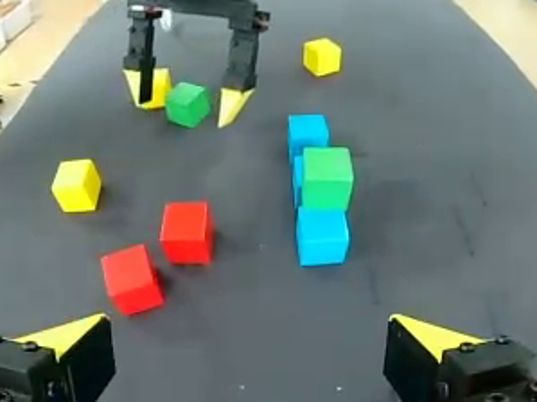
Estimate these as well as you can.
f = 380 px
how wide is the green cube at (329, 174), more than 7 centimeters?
no

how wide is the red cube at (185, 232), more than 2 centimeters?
yes

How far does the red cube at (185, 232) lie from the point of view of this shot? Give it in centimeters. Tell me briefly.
From the lens, the red cube at (185, 232) is about 24.0 centimeters away.

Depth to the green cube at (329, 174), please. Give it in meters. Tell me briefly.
The distance between the lens and the green cube at (329, 174) is 0.230 meters.

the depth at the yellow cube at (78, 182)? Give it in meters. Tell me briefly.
The range from the camera to the yellow cube at (78, 182) is 0.271 meters.

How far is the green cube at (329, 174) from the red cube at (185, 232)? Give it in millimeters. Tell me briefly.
Straight-line distance, the green cube at (329, 174) to the red cube at (185, 232): 98 millimeters.

